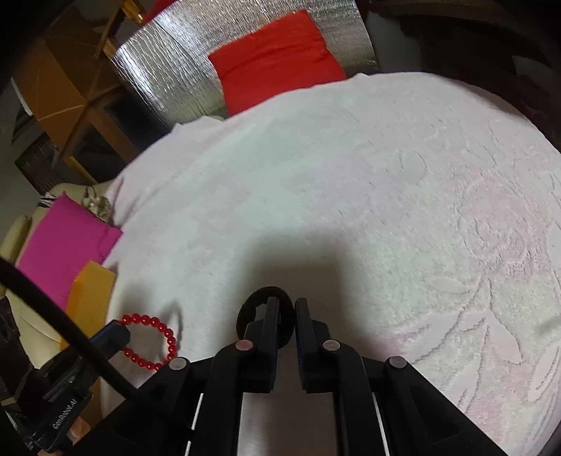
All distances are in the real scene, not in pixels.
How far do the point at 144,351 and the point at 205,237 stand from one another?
0.538ft

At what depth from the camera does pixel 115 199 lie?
519 mm

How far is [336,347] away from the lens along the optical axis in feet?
0.25

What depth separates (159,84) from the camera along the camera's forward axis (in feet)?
2.03

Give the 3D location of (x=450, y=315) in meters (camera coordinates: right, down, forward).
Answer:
(0.109, 0.045, 0.104)

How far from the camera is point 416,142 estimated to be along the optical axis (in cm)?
19.5

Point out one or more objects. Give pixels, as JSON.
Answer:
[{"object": "black ring", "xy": [252, 309]}, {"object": "bracelet", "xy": [165, 337]}]

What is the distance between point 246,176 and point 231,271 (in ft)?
0.48

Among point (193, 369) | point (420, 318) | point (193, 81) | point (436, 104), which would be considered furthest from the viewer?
point (193, 81)

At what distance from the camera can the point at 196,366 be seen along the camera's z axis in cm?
7.1

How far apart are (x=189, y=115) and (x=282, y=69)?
52.0 centimetres

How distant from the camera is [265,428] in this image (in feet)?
0.36

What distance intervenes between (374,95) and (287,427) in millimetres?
478

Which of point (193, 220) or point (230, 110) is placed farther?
point (230, 110)

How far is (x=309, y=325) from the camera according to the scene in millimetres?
95

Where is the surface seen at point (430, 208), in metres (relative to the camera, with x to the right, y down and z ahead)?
(0.124, -0.033, 0.151)

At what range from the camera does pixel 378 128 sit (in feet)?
0.77
